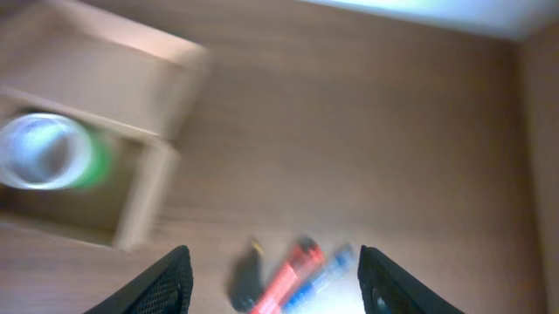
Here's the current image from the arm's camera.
<question>is the camera less than 20 cm away from pixel (527, 93)
Format: JSON</question>
<answer>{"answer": false}</answer>
<question>Say whether pixel (265, 293) is located less than 80 cm from the camera that shot this. Format: JSON</question>
<answer>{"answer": true}</answer>
<question>Find the real distance, not the image one, between pixel (527, 93) and pixel (378, 79). Report lengths in cm. Format: JSON</question>
<answer>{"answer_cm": 32.5}</answer>
<question>between pixel (154, 246) and pixel (378, 79) which is further from camera
Format: JSON</question>
<answer>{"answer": "pixel (378, 79)"}</answer>
